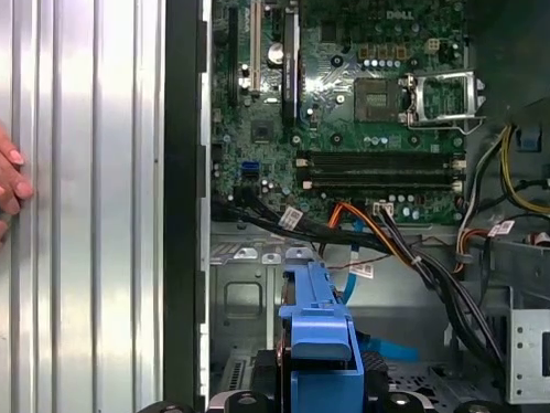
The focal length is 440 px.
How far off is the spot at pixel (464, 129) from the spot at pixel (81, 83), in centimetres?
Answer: About 38.2 centimetres
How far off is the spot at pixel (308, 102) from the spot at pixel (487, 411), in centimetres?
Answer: About 34.6 centimetres
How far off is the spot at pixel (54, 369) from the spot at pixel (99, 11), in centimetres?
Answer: About 36.2 centimetres
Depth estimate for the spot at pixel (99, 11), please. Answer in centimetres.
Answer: About 44.0 centimetres
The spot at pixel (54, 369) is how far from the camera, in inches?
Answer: About 17.4 inches
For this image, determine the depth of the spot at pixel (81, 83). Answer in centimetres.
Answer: About 44.0 centimetres
